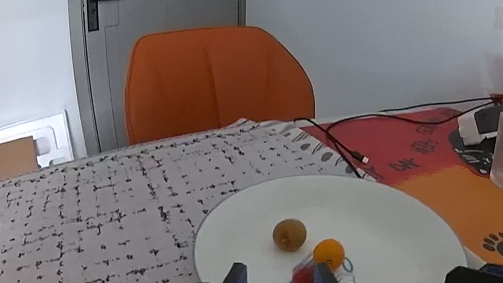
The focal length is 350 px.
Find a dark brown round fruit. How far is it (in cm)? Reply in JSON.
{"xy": [289, 234], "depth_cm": 28.2}
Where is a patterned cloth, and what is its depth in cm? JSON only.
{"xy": [8, 255], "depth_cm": 25.7}
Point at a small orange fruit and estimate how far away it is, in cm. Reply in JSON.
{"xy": [330, 253], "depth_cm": 25.9}
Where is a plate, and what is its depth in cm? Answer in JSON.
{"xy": [400, 248], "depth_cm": 28.6}
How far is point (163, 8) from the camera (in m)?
1.425
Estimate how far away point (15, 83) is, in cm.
119.1
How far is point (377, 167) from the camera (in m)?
0.466
